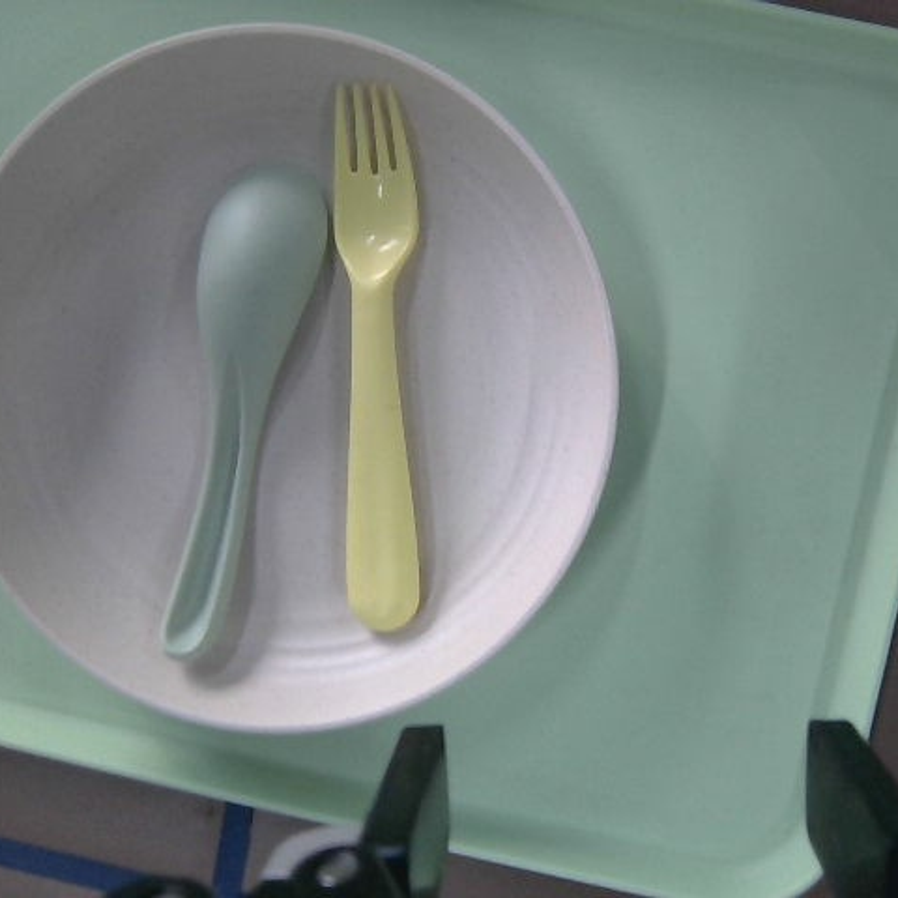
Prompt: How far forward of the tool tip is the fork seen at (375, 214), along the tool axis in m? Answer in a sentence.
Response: Depth-wise, along the approach, the fork seen at (375, 214) lies in front of the fingers by 0.108 meters.

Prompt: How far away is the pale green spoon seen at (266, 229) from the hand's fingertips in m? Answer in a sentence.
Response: The gap from the gripper tips to the pale green spoon seen at (266, 229) is around 0.180 meters.

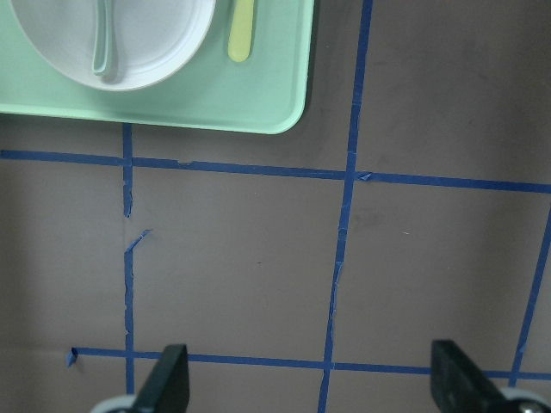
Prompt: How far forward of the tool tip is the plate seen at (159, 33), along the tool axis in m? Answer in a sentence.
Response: Depth-wise, along the approach, the plate seen at (159, 33) lies in front of the fingers by 0.262 meters.

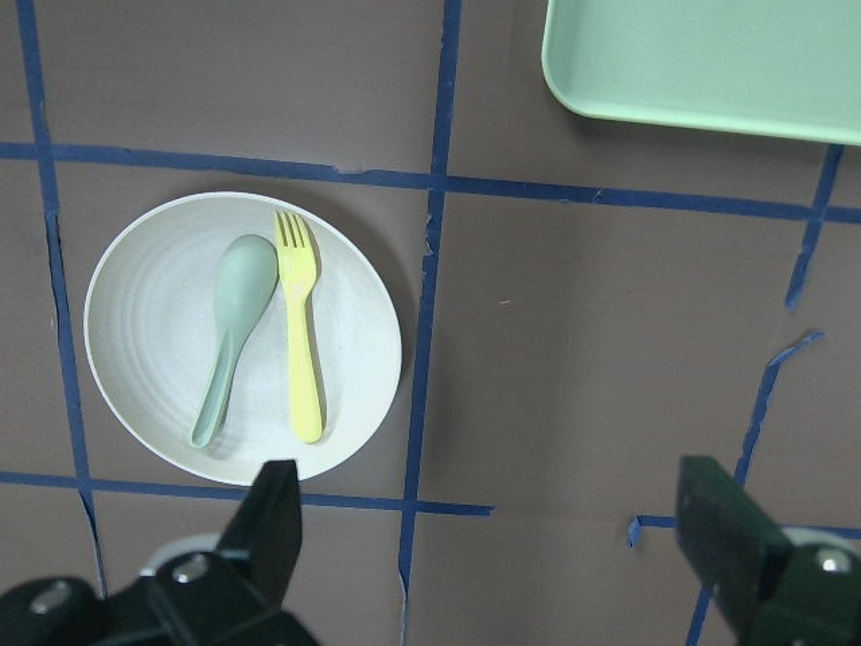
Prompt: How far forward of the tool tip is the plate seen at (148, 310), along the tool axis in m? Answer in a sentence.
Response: Depth-wise, along the approach, the plate seen at (148, 310) lies in front of the fingers by 0.243 meters.

